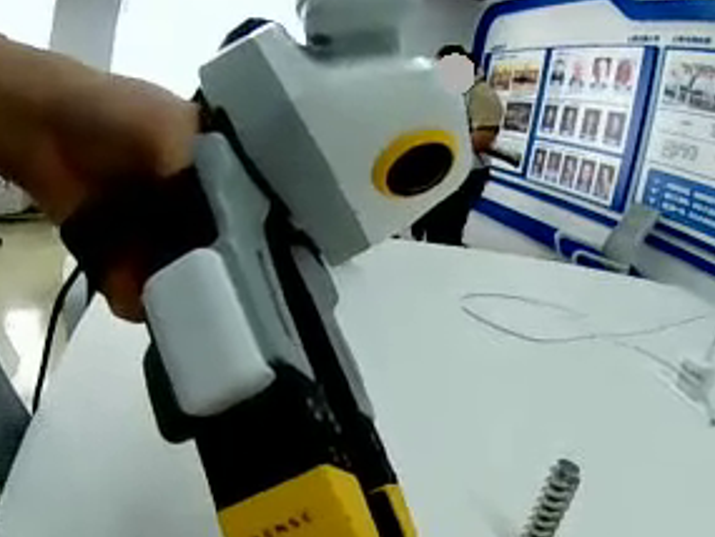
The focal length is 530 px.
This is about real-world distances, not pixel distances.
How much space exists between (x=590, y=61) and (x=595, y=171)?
2.653 ft

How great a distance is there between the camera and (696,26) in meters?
2.264

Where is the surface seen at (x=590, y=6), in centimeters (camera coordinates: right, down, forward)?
(154.4, -193.7, 312.7)

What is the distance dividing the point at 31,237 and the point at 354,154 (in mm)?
4105

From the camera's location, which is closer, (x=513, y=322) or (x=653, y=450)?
(x=653, y=450)

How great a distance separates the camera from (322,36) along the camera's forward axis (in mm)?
148

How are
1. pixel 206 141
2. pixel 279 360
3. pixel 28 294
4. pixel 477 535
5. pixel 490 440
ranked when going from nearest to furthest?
pixel 279 360, pixel 206 141, pixel 477 535, pixel 490 440, pixel 28 294

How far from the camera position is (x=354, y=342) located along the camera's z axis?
1.490ft

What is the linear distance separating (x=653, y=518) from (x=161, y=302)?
31.2cm

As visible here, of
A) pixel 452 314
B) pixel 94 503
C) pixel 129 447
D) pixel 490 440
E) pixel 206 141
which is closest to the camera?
pixel 206 141

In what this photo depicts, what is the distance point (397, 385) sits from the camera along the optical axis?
38.5 centimetres

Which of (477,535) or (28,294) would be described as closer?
(477,535)

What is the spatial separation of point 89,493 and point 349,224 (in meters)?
0.186

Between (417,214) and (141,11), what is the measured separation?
4740 millimetres

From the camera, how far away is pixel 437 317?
1.816 ft

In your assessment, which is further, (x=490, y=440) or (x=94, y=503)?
(x=490, y=440)

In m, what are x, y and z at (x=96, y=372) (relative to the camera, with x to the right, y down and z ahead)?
(-0.186, 0.065, 0.339)

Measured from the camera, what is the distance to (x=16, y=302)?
7.372 feet

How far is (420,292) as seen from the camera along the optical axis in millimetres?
636

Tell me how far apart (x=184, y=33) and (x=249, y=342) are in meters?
4.703

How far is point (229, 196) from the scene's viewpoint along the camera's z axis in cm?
12.1

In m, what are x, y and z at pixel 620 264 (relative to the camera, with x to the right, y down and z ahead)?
(1.348, -0.080, 2.510)

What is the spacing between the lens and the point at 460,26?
4.659 m
